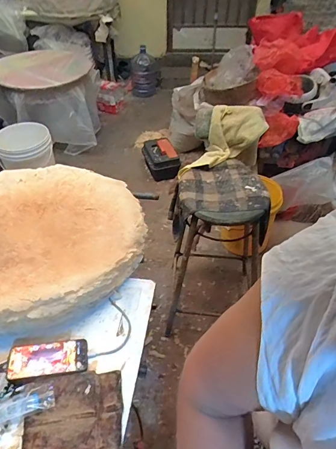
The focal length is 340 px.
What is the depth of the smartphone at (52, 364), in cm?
71.5
